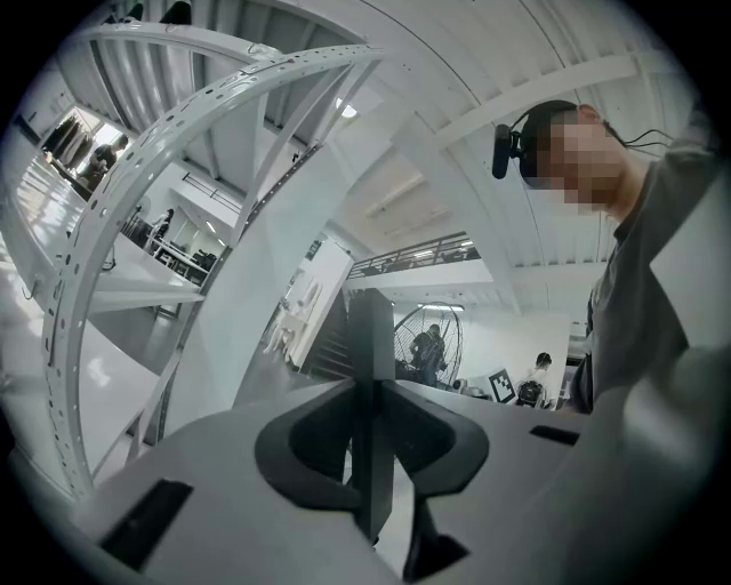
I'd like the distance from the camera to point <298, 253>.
0.60 m
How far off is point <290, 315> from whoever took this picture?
2.64 m
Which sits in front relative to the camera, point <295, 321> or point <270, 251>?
point <270, 251>
